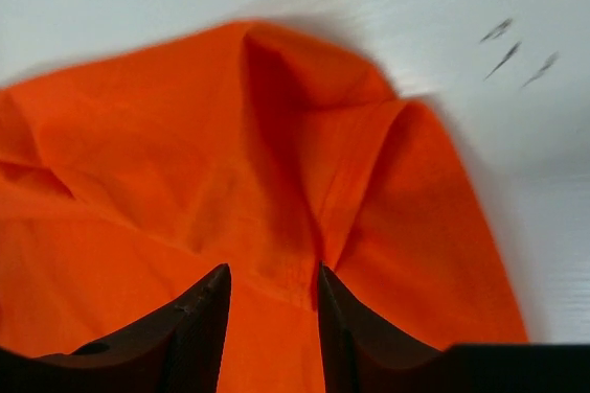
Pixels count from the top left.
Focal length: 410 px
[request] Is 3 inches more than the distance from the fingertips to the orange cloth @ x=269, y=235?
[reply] Yes
